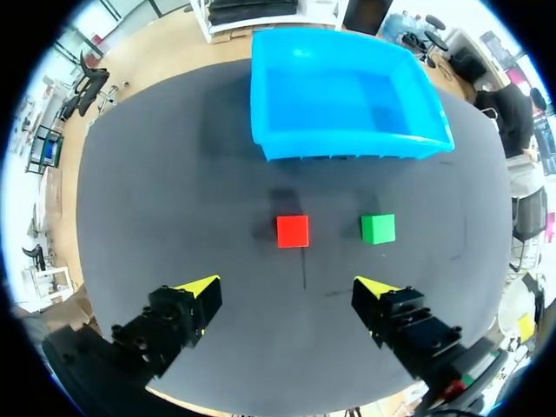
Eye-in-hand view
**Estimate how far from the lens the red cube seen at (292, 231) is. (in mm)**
approximately 171 millimetres

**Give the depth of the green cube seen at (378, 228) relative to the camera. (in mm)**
approximately 172 millimetres

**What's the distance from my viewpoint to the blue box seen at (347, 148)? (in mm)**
approximately 170 millimetres

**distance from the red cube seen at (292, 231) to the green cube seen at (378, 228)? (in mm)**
approximately 90 millimetres

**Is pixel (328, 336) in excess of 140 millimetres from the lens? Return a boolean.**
true

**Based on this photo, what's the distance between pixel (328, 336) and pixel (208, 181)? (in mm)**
approximately 248 millimetres

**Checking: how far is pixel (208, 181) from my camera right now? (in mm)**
approximately 199 millimetres

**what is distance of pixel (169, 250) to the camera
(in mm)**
approximately 193 millimetres

